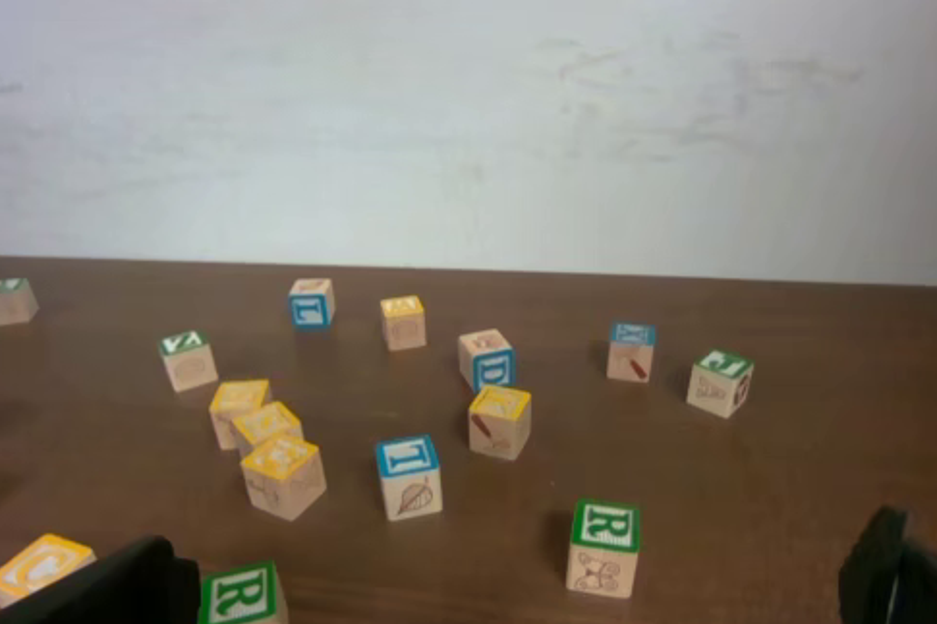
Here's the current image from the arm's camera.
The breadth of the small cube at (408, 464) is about 3.0 centimeters.
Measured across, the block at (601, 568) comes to 3.0 centimeters.
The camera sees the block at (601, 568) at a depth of 28.5 centimeters.
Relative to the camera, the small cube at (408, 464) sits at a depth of 32.8 centimeters.
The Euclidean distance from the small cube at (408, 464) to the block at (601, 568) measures 11.0 centimeters.
